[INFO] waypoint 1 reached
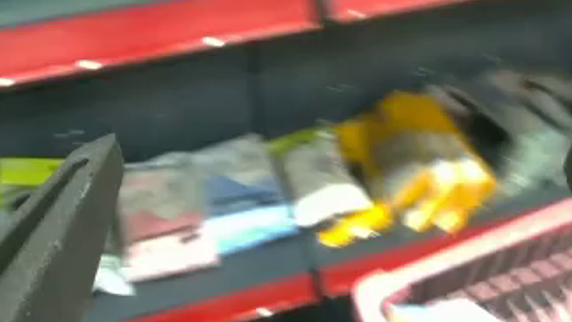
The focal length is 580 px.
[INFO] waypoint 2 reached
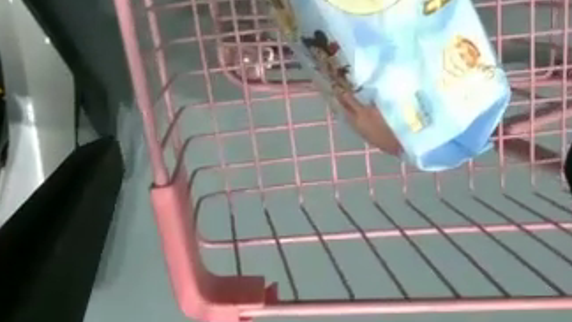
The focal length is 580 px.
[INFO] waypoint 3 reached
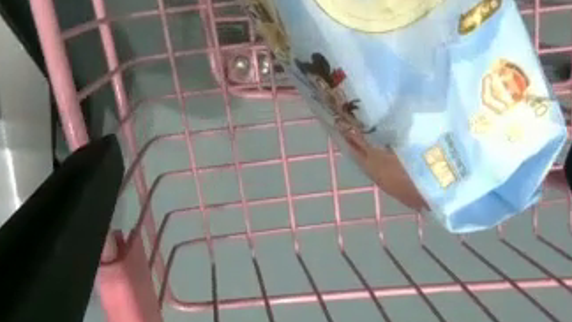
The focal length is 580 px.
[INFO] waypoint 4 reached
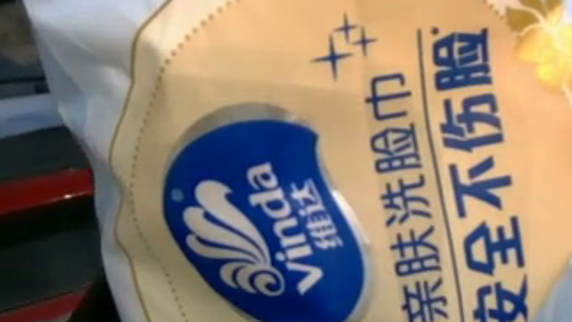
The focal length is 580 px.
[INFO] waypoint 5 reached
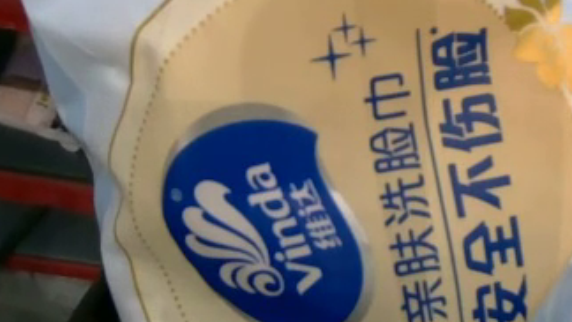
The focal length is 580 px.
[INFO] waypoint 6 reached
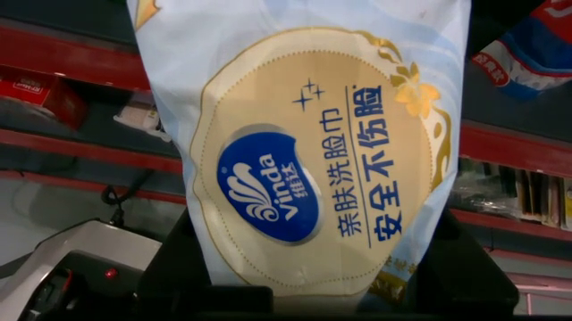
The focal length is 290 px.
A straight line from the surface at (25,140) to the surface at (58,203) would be forty-nine centimetres long.
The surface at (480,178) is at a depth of seventy-two centimetres.
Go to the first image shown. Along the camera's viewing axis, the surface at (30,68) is forty-six centimetres out.
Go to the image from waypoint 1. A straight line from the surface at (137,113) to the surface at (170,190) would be fourteen centimetres long.
